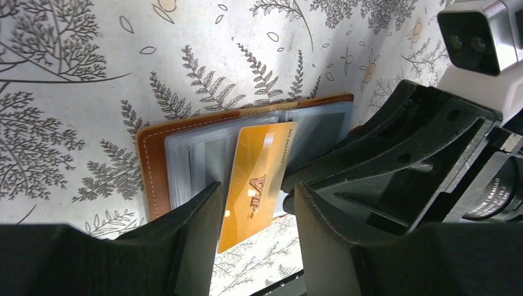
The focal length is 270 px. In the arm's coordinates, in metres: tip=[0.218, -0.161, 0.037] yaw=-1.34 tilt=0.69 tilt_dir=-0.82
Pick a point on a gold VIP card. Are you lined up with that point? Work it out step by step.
Gold VIP card: pixel (264, 140)
Going straight down, the gripper lands at: (242, 169)
Offset right in the image ≈ 0.016 m
Offset up in the image ≈ 0.016 m
Image right, in the arm's axes = (cos(yaw), sin(yaw)) = (cos(-1.34), sin(-1.34)) = (0.229, -0.973)
Image up, in the arm's axes = (-sin(yaw), cos(yaw)) = (0.973, 0.229)
Move = offset right × image right + offset up × image up = 0.016 × (0.229, -0.973) + 0.016 × (0.973, 0.229) = (0.019, -0.012) m
Target = tip + move = (0.218, -0.161) + (0.019, -0.012) = (0.237, -0.173) m
Length of the move = √(0.019² + (-0.012)²) = 0.022 m
Lined up (within 0.02 m)? 0.022 ≥ 0.02, so no
